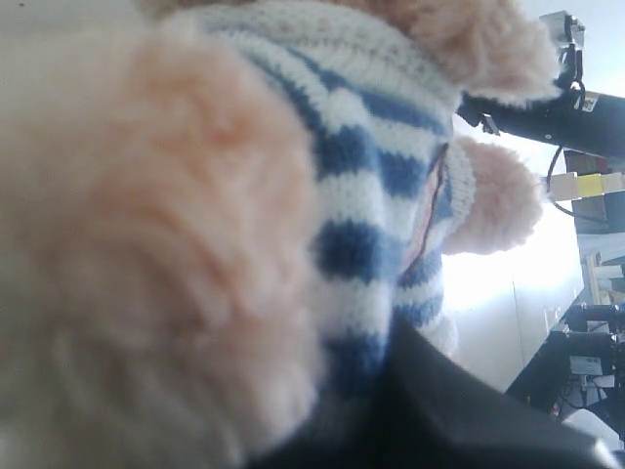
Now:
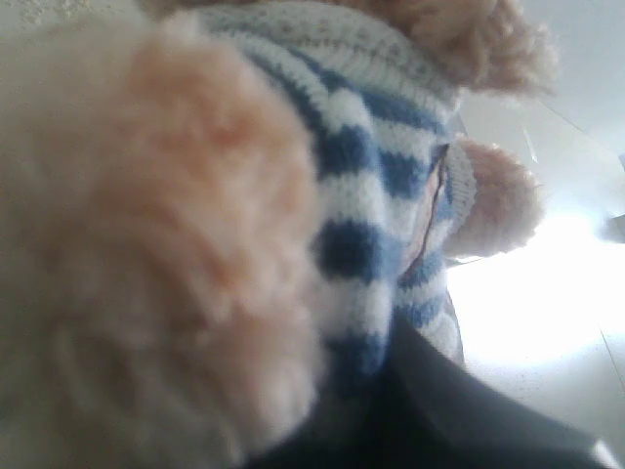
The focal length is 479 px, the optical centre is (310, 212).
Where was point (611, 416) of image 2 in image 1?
[504, 343]
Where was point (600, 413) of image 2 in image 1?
[495, 338]
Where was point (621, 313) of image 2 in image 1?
[530, 259]
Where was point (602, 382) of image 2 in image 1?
[502, 312]
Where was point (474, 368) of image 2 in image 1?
hidden
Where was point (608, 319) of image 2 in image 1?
[519, 262]
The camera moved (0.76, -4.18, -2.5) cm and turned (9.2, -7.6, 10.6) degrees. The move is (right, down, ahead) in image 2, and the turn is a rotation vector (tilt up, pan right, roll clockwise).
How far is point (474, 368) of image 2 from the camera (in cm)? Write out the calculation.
Match in image 1: hidden, so can't triangulate
Depth by eye ≈ 46.1 cm
